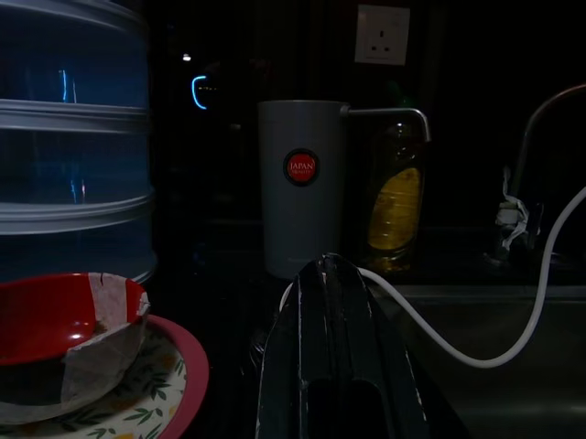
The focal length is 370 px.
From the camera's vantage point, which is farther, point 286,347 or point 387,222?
point 387,222

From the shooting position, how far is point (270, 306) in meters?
0.429

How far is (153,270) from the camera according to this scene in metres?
0.482

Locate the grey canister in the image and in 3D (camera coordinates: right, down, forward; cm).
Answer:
(302, 187), at (1.2, -3.3, 46.8)

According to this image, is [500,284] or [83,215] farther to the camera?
[500,284]

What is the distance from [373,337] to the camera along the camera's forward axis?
7.3 centimetres

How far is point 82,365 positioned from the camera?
0.215m

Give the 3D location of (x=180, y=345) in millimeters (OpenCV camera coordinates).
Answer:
(-95, 112, 315)

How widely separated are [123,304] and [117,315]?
0.012 m

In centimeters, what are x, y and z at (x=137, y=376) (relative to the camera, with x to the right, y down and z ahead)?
(-12.1, 12.6, 28.8)

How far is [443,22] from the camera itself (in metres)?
0.565

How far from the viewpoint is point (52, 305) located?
0.301m

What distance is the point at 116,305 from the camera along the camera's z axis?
307 millimetres

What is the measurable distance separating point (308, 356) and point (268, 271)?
1.516 feet

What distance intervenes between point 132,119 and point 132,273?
18.7 centimetres

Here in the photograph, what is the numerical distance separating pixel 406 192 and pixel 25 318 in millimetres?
482

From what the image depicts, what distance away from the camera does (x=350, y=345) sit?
7.0 cm

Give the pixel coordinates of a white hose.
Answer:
(482,363)

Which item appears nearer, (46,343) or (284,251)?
(46,343)
